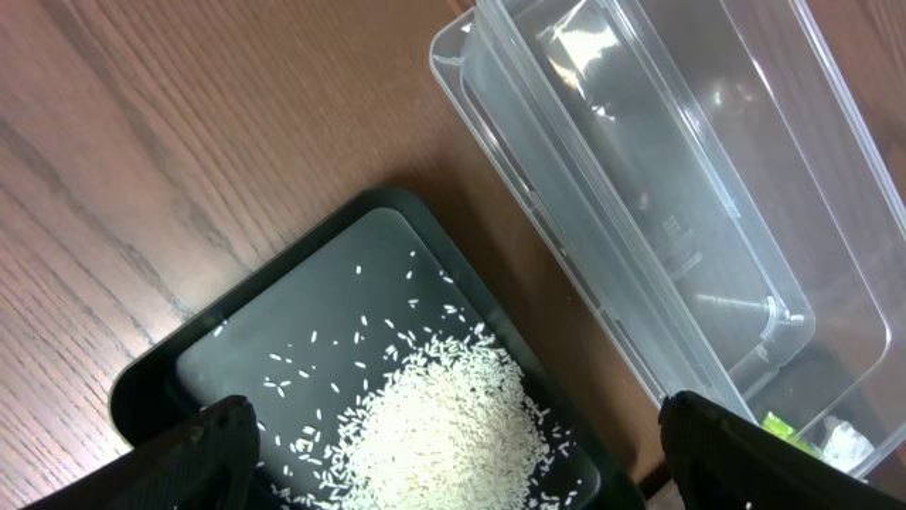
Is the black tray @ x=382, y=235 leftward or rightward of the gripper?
I'd say left.
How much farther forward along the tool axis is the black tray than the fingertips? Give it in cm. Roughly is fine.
About 18 centimeters, forward only.
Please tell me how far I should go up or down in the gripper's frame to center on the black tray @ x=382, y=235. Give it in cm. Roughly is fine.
Shift 4 centimeters down.
